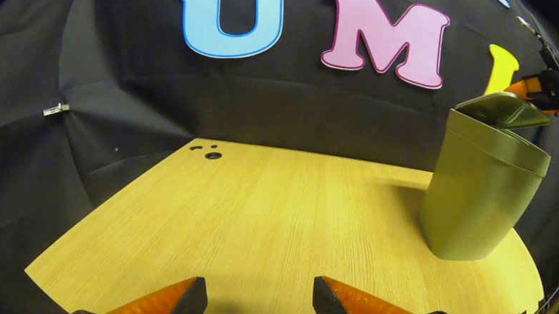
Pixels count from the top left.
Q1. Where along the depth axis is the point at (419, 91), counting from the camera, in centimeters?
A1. 54.7 centimeters.

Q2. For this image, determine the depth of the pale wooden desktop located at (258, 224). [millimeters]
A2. Approximately 424 millimeters.

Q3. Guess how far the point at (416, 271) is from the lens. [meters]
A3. It's about 0.316 meters away.

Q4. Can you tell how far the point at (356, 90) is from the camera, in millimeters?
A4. 594 millimeters from the camera.

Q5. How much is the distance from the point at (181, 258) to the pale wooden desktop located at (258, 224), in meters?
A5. My estimate is 0.166 meters.

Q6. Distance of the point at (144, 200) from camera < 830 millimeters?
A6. Yep

